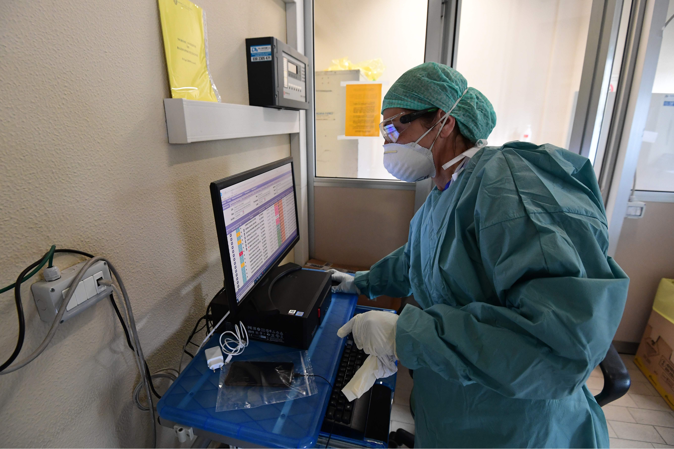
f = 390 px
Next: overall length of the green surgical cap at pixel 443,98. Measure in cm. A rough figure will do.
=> 27 cm.
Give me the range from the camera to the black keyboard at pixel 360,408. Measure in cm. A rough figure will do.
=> 94 cm.
